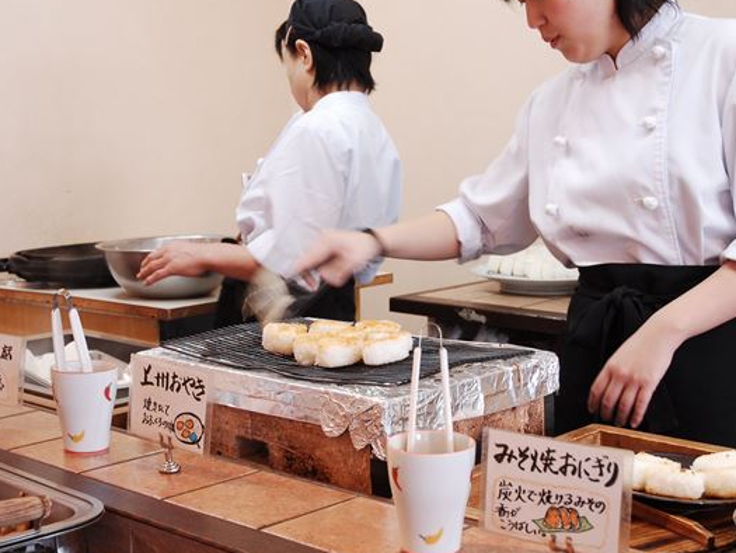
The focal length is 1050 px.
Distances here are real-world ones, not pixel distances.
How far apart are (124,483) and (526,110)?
1.13 meters

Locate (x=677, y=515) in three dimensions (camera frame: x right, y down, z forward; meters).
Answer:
(0.39, 0.30, 1.35)

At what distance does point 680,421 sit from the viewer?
6.17 ft

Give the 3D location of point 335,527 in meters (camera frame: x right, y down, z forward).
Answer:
(-0.04, 0.31, 1.30)

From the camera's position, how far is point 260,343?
1.86m

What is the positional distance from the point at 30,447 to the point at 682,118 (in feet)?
4.08

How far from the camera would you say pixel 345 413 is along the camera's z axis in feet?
4.86

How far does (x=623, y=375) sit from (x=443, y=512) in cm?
70

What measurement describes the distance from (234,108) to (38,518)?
390 centimetres

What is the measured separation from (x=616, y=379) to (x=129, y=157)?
320 centimetres

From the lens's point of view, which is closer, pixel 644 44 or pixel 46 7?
pixel 644 44

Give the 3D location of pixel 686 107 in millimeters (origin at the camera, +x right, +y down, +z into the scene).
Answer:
(552, -293, 1836)

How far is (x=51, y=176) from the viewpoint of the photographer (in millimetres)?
4226

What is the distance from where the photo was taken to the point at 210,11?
192 inches

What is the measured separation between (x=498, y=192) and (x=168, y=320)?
4.76 feet

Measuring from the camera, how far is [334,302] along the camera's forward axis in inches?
118

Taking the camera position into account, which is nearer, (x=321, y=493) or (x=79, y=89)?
(x=321, y=493)

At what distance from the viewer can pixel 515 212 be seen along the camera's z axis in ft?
7.23

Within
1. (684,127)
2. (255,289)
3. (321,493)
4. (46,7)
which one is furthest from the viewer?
(46,7)

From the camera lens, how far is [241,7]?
16.5ft

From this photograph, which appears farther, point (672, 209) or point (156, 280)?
point (156, 280)

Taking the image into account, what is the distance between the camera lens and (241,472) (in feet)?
5.10

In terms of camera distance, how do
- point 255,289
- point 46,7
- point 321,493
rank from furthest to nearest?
point 46,7 > point 255,289 > point 321,493
